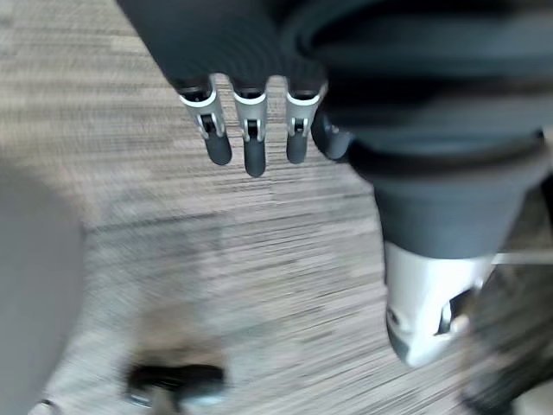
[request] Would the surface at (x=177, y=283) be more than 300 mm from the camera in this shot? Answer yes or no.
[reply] yes
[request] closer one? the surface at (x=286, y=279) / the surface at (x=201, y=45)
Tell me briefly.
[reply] Looks like the surface at (x=201, y=45).
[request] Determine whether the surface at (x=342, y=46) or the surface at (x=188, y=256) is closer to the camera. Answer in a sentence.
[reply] The closer one is the surface at (x=342, y=46).
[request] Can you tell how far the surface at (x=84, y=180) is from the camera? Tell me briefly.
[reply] 469 mm or so.
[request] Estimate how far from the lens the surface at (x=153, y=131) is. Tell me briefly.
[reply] About 524 mm.
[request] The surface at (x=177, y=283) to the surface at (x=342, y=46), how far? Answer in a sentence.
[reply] It's about 537 mm.
